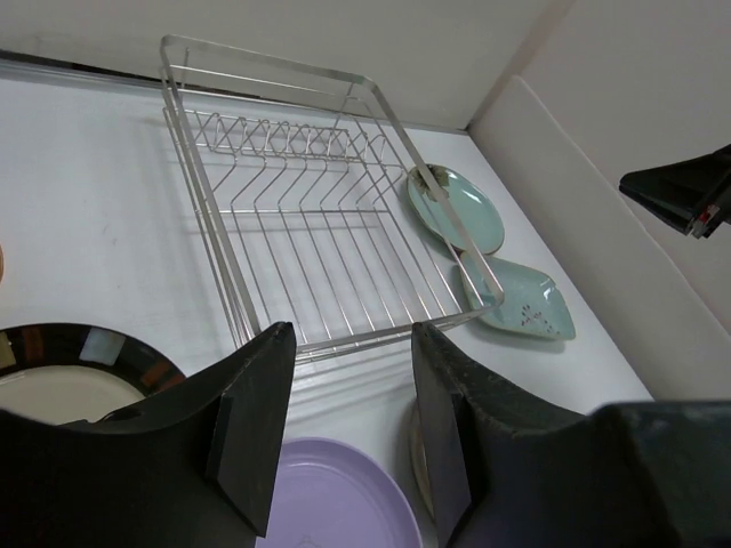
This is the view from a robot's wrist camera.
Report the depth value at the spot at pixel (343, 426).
17.8 in
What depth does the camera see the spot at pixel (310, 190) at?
23.8 in
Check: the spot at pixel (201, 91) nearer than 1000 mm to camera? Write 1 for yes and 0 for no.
1
